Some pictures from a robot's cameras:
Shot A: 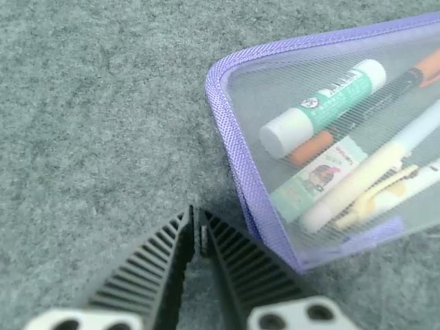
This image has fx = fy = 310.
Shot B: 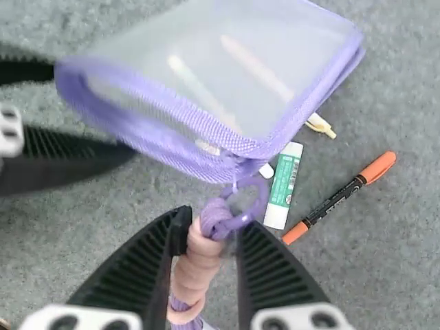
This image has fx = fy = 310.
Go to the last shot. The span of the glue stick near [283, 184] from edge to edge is 2 cm.
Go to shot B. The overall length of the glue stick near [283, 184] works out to 8 cm.
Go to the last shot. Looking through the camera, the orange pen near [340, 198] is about 30 cm away.
